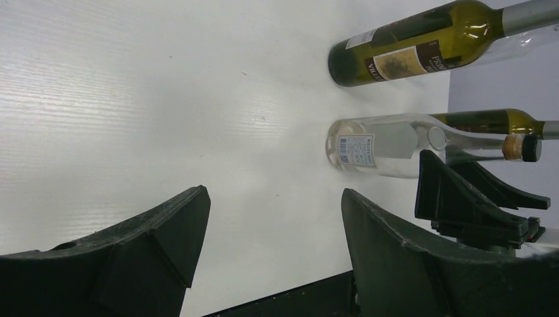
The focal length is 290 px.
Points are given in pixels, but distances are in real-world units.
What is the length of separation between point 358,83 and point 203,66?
0.23m

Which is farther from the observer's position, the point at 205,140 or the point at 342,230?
the point at 342,230

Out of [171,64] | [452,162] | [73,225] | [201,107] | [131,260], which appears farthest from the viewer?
[452,162]

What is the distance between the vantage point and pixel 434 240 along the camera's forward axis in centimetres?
8.2

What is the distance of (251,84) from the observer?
0.37m

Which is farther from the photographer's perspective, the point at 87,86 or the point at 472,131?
the point at 472,131

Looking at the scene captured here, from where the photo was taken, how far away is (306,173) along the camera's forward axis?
0.44 meters

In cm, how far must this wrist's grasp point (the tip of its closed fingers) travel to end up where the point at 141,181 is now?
20.4

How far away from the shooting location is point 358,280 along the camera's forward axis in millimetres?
114

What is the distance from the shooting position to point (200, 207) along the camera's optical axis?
133 mm

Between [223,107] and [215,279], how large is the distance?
212 millimetres

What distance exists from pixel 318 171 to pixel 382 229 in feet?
1.19

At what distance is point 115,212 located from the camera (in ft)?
0.92

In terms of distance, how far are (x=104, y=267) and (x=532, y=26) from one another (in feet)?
1.27

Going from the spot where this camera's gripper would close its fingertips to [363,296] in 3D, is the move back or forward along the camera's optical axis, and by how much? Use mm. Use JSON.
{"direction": "back", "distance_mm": 43}

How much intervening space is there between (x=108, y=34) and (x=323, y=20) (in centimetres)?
30.1

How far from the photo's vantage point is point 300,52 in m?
0.42

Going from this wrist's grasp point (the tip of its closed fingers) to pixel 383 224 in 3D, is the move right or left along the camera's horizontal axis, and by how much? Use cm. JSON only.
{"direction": "right", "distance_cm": 3.7}

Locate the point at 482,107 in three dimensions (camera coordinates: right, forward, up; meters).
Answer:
(0.500, 0.709, 0.136)

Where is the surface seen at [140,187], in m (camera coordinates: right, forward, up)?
(-0.148, 0.295, -0.026)

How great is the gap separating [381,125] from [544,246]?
0.713 ft

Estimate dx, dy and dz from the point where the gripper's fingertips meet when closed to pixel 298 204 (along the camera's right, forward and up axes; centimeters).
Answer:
(2.8, 28.1, -4.7)

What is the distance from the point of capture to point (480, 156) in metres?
0.34

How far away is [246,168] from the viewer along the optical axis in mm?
372

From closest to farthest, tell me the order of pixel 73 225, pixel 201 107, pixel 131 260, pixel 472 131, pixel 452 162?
pixel 131 260, pixel 73 225, pixel 201 107, pixel 452 162, pixel 472 131

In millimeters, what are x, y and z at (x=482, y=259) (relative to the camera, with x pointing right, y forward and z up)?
(40, 57, -20)

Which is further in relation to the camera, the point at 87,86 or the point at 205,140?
the point at 205,140
